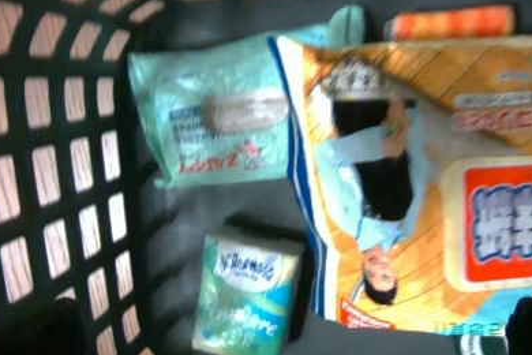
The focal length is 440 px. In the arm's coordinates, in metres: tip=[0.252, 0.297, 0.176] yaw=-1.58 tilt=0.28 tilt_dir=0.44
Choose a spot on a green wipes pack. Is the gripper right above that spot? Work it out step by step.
Green wipes pack: pixel (250, 264)
Going straight down, the gripper lands at: (315, 209)
Gap right in the picture ≈ -0.038 m
Gap up in the picture ≈ -0.047 m
Picture right, in the arm's axes = (cos(yaw), sin(yaw)) = (cos(-1.58), sin(-1.58)) = (-0.009, -1.000)
Picture up, in the arm's axes = (-sin(yaw), cos(yaw)) = (1.000, -0.009)
Move = gap right × picture right + gap up × picture up = -0.038 × (-0.009, -1.000) + (-0.047) × (1.000, -0.009) = (-0.047, 0.038) m
Goal = tip + move = (0.252, 0.297) + (-0.047, 0.038) = (0.205, 0.335) m
Distance to move = √((-0.047)² + 0.038²) = 0.060 m
Lined up (within 0.02 m)? 0.060 ≥ 0.02, so no
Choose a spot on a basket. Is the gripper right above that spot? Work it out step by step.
Basket: pixel (29, 98)
Going straight down, the gripper lands at: (315, 209)
Gap right in the picture ≈ -0.124 m
Gap up in the picture ≈ 0.042 m
Picture right, in the arm's axes = (cos(yaw), sin(yaw)) = (cos(-1.58), sin(-1.58)) = (-0.009, -1.000)
Picture up, in the arm's axes = (-sin(yaw), cos(yaw)) = (1.000, -0.009)
Move = gap right × picture right + gap up × picture up = -0.124 × (-0.009, -1.000) + 0.042 × (1.000, -0.009) = (0.043, 0.124) m
Goal = tip + move = (0.252, 0.297) + (0.043, 0.124) = (0.295, 0.421) m
Distance to move = √(0.043² + 0.124²) = 0.131 m
Lined up (within 0.02 m)? 0.131 ≥ 0.02, so no
